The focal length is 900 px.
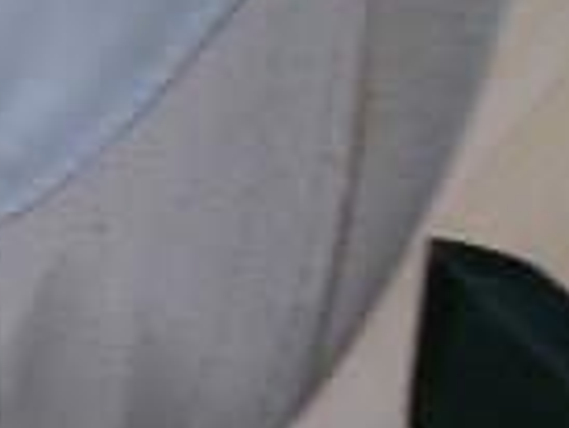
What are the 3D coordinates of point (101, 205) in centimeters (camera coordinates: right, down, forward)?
(-2.9, -0.1, 14.2)

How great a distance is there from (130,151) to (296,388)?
4.8cm

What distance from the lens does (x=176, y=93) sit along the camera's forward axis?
5.28 inches

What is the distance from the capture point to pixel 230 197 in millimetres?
124

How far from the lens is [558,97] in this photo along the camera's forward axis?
0.356 metres

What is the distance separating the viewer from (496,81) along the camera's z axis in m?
0.369

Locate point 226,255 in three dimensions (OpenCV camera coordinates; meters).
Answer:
(-0.008, 0.006, 0.123)

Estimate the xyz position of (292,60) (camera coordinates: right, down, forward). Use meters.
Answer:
(0.001, -0.019, 0.116)

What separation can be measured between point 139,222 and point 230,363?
29mm

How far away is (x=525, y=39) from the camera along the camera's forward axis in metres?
0.386

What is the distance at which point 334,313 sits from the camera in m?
0.112

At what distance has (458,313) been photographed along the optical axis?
101mm

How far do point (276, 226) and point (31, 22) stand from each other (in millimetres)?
78

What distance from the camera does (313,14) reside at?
113 millimetres

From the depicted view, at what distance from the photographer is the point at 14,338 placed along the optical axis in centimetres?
14.5
